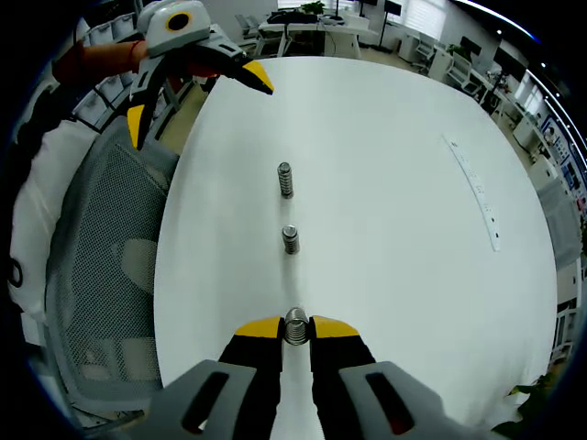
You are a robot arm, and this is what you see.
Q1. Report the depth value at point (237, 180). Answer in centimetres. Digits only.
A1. 27.4

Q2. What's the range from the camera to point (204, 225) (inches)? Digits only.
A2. 9.7

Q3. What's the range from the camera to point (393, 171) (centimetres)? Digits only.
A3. 27.9

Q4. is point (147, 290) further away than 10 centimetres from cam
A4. Yes.

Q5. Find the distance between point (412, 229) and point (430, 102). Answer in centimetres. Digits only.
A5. 49.8

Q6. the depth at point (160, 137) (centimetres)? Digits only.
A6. 145.7

